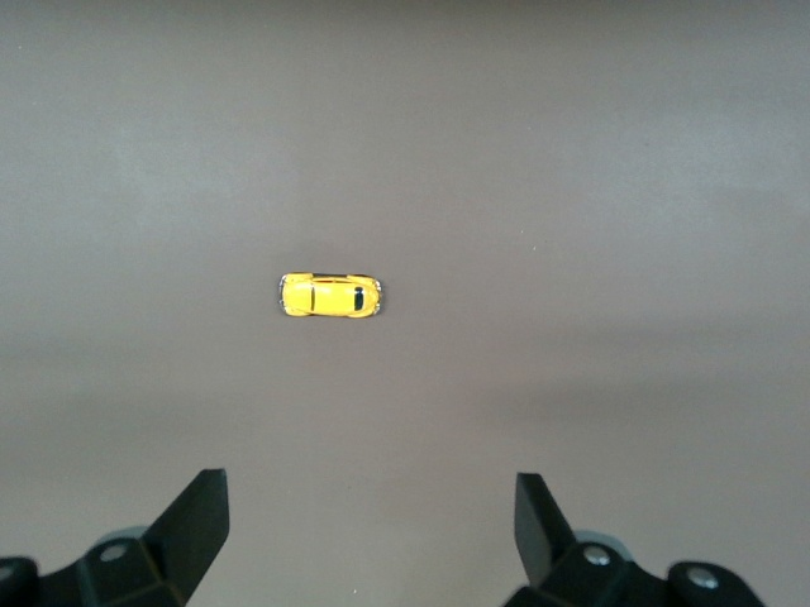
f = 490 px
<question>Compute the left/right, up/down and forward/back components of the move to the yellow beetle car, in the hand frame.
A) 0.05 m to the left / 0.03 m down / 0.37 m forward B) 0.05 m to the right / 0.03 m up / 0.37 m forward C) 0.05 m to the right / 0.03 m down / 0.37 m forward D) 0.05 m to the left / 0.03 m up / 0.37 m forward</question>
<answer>D</answer>
